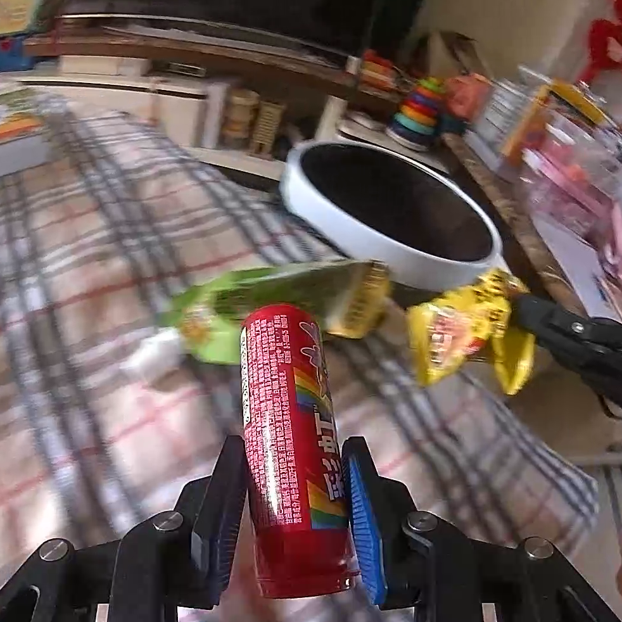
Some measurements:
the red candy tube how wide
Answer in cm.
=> Approximately 2.5 centimetres
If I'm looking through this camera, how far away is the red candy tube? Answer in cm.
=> Approximately 9.4 centimetres
